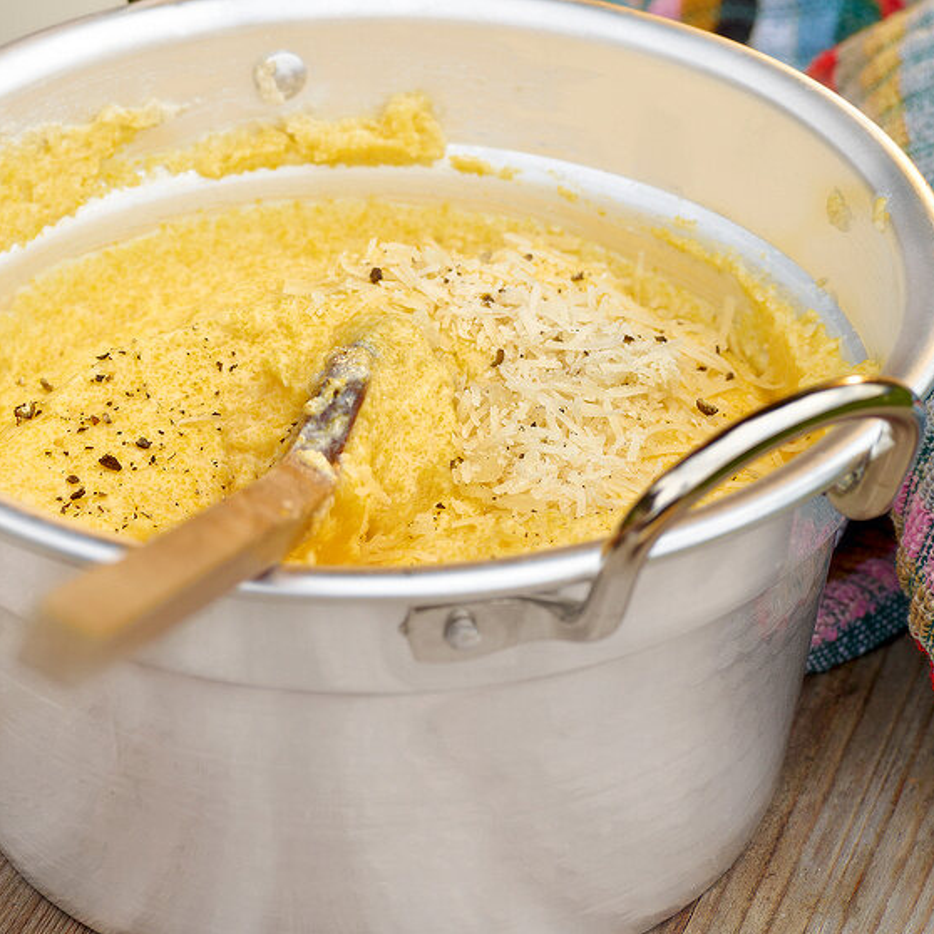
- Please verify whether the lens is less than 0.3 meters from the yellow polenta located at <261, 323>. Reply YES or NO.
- NO
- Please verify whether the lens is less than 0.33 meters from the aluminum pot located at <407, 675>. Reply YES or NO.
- NO
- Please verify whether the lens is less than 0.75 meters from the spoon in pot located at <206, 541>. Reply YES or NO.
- YES
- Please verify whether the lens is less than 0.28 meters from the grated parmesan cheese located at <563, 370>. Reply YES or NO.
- NO
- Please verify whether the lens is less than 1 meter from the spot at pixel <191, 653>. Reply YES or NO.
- YES
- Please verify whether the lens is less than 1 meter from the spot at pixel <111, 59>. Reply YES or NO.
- YES
